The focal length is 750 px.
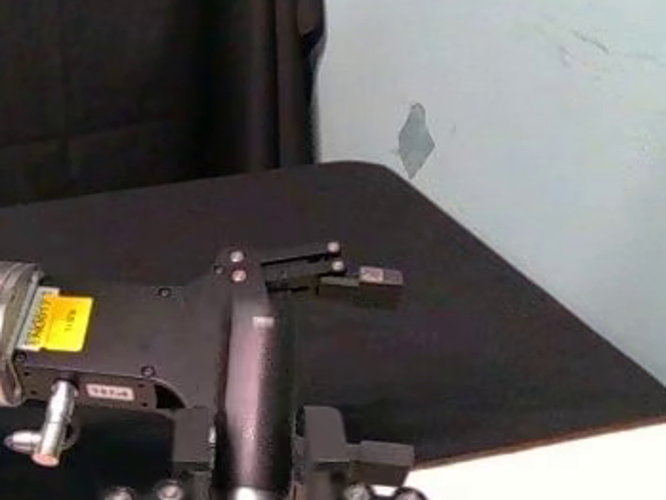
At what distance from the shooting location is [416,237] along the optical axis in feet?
2.14

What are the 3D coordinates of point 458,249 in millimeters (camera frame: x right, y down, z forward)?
(100, -2, 636)

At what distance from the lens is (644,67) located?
46.9 centimetres

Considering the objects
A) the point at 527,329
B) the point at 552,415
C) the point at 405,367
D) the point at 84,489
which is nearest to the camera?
the point at 84,489

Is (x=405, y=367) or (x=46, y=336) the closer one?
(x=46, y=336)

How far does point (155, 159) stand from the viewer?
0.97 metres

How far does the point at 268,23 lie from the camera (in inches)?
34.94

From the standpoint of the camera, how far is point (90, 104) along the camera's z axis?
0.90 metres

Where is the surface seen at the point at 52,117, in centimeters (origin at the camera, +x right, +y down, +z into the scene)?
(-34.6, -16.4, 88.3)

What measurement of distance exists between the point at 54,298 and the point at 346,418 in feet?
0.70

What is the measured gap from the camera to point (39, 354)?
276mm

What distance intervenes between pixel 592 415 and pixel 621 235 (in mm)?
122

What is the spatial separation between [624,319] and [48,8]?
68.8 centimetres

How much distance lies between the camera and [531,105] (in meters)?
0.57

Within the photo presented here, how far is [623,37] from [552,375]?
0.21 metres

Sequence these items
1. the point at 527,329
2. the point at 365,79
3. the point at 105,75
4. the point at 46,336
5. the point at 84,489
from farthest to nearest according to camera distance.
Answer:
the point at 105,75
the point at 365,79
the point at 527,329
the point at 84,489
the point at 46,336

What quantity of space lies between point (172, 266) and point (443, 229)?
234 millimetres

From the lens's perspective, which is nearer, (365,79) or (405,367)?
(405,367)

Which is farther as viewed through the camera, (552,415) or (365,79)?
(365,79)

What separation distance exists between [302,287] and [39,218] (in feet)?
1.47

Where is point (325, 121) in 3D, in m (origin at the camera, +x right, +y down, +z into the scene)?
(-0.011, -0.163, 0.949)

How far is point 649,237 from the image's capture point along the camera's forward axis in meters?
0.49

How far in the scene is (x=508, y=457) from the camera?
427 mm
